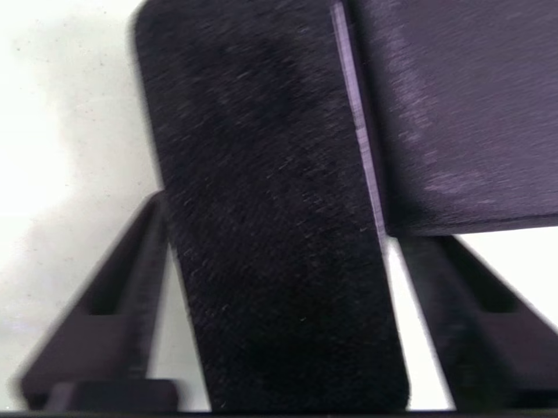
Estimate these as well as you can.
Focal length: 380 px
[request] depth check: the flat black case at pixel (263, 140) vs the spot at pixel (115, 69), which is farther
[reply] The spot at pixel (115, 69).
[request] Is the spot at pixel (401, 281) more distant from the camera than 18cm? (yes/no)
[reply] No.
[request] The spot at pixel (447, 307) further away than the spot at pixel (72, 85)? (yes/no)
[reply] No.
